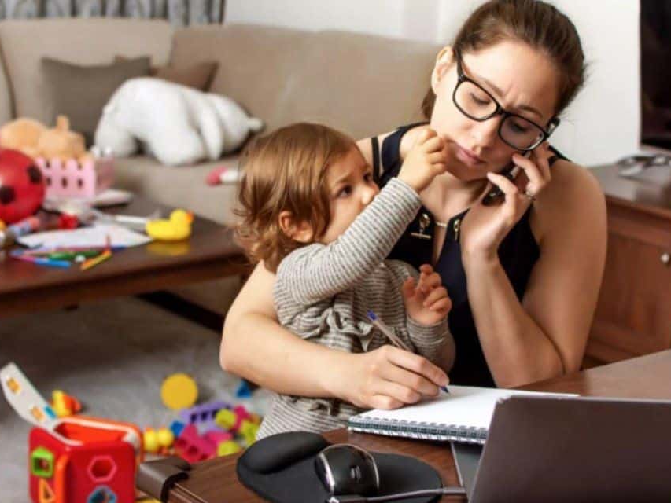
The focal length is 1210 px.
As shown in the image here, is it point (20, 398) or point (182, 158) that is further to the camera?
point (182, 158)

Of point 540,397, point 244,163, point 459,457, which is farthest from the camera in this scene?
point 244,163

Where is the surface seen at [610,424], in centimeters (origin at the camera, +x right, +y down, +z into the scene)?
(23, 14, 99)

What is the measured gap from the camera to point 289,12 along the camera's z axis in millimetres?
4915

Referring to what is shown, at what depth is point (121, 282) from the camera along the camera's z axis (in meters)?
2.92

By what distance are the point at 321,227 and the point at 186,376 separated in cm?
164

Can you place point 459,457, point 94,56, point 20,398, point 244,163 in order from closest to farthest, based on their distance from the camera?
1. point 459,457
2. point 244,163
3. point 20,398
4. point 94,56

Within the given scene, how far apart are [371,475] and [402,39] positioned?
125 inches

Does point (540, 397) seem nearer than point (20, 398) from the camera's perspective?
Yes

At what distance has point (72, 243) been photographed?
2999 mm

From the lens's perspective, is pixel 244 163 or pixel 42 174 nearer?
pixel 244 163

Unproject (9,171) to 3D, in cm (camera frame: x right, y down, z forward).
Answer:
(-83, -20, 310)

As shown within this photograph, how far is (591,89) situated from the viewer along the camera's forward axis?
148 inches

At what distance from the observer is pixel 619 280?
3215 mm

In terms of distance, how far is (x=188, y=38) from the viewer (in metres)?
4.77

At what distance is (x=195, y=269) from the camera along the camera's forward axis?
303cm

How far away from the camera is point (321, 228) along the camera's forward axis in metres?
1.58

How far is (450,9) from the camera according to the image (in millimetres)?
4235

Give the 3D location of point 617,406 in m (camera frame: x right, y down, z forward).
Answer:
(0.23, 0.13, 0.98)

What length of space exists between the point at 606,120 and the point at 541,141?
2.33m

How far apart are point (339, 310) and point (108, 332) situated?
7.39 feet

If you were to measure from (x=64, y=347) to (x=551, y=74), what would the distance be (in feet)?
7.65

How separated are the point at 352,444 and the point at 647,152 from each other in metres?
2.61
